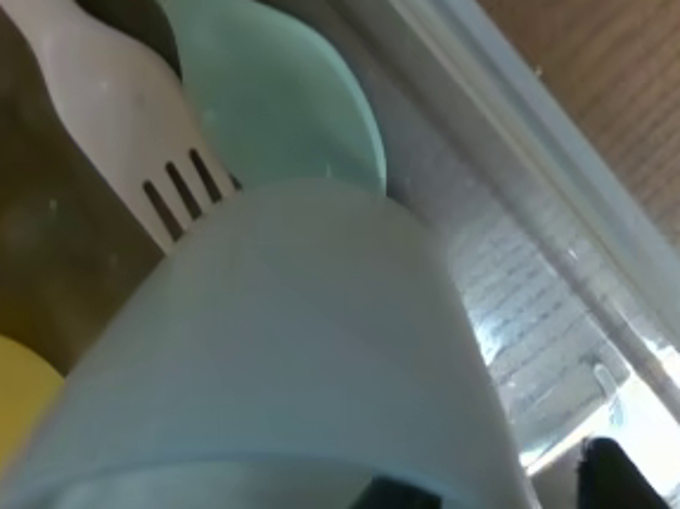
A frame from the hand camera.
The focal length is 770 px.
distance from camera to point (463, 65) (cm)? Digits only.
16.5
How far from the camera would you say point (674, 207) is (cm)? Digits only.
16.4
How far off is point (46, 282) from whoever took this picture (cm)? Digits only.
18.7
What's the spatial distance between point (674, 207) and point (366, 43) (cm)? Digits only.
7.8
